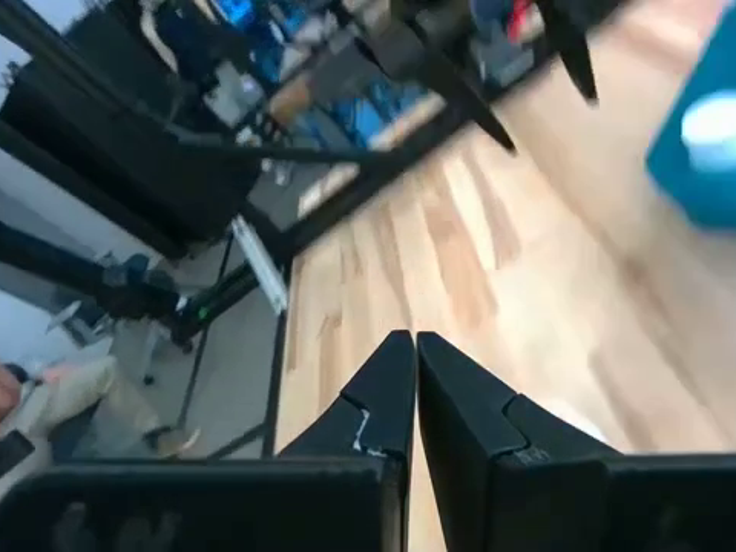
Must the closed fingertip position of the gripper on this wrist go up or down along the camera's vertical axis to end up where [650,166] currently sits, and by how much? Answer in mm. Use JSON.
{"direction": "up", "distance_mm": 91}

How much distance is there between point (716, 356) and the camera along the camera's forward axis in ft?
0.947

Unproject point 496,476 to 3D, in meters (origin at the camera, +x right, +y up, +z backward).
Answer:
(0.016, -0.024, -0.060)

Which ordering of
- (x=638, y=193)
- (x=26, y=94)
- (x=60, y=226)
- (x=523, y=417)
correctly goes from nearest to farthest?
(x=523, y=417) < (x=638, y=193) < (x=26, y=94) < (x=60, y=226)

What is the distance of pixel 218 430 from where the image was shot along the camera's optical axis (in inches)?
91.64

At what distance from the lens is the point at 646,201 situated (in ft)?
1.288

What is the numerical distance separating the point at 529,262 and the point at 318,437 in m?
0.406

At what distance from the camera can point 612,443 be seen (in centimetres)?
29.9

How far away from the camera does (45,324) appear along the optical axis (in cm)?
298.0

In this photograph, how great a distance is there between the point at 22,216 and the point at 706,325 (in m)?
4.342

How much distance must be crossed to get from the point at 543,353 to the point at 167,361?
335.0 cm

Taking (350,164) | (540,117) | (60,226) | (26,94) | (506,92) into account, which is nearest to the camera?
(540,117)

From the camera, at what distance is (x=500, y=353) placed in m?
0.399

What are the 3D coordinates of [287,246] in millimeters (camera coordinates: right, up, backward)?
(-124, 47, -776)

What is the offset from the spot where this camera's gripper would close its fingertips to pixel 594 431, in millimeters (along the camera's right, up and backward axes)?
(131, -81, -203)

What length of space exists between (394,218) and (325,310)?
15.0 centimetres

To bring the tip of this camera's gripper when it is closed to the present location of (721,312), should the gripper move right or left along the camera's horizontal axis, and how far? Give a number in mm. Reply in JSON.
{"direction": "right", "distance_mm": 207}

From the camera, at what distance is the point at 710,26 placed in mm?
466

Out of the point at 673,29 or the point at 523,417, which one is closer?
the point at 523,417

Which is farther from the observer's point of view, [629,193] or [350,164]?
[350,164]

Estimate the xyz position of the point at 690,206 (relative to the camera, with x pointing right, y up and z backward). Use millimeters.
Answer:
(214, 46, -324)

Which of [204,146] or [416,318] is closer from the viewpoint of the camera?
[416,318]

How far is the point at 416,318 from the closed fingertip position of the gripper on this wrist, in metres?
0.391

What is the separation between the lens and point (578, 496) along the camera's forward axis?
4.2 cm

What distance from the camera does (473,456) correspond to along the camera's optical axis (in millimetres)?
68

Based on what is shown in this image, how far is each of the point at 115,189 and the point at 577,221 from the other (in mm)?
3659

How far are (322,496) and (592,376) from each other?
34.3cm
